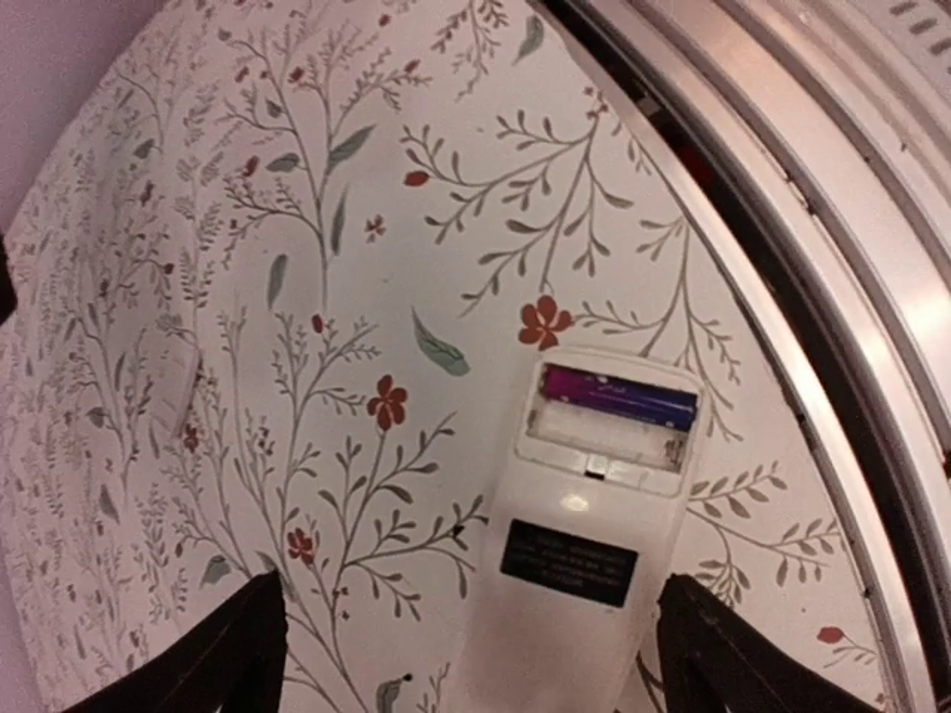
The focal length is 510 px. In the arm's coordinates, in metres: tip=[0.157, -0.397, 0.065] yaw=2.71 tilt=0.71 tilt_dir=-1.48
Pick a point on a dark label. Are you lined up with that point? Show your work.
Dark label: pixel (592, 571)
Going straight down, the gripper lands at: (536, 556)
Offset right in the image: about 0.016 m
Offset up in the image: about -0.003 m
Image right, in the arm's axes = (cos(yaw), sin(yaw)) = (cos(2.71), sin(2.71)) = (-0.908, 0.418)
Image up, in the arm's axes = (-sin(yaw), cos(yaw)) = (-0.418, -0.908)
Move = offset right * image right + offset up * image up = 0.016 * (-0.908, 0.418) + (-0.003) * (-0.418, -0.908) = (-0.013, 0.009) m
New position = tip + move = (0.157, -0.397) + (-0.013, 0.009) = (0.144, -0.388) m
Length of the move = sqrt((-0.013)^2 + 0.009^2) = 0.016 m
Lined up (within 0.02 m)? 0.016 < 0.02, so yes
